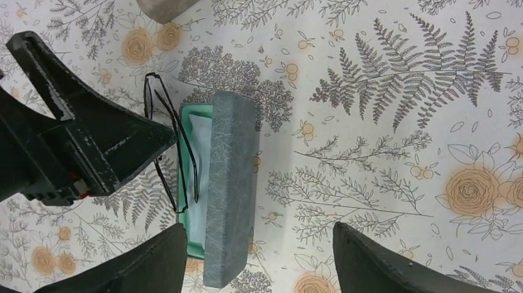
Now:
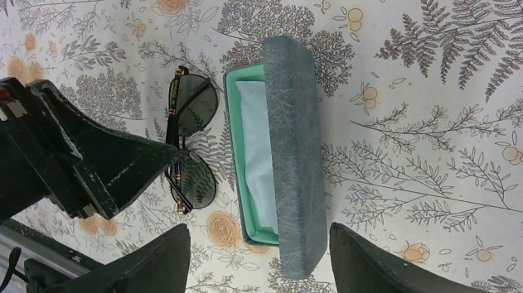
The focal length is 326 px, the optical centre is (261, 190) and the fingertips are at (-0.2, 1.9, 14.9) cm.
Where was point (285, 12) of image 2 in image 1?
[236, 66]
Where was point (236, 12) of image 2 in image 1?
[194, 65]
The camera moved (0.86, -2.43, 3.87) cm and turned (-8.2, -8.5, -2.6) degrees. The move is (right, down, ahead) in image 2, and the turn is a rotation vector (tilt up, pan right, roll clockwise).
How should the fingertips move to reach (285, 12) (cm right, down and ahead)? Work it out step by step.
In image 1: (236, 66)
Lens distortion: small
With the camera's turn undone = (236, 66) rotated by (8.2, 8.5, 2.6) degrees = (292, 9)
Disparity in x = 292 - 285 = 7 px, too small to triangulate
Depth ≈ 26.7 cm
Right of the camera = (x - centre x) · depth / focal length = (285 - 261) · 26.7 / 326 = 2.0 cm
Down from the camera = (y - centre y) · depth / focal length = (12 - 190) · 26.7 / 326 = -14.6 cm
Offset = (right, down, depth) - fingertips = (2.0, -14.6, 26.7) - (-0.2, 1.9, 14.9) = (2.2, -16.5, 11.8) cm
Is that point where the fingertips would close? no
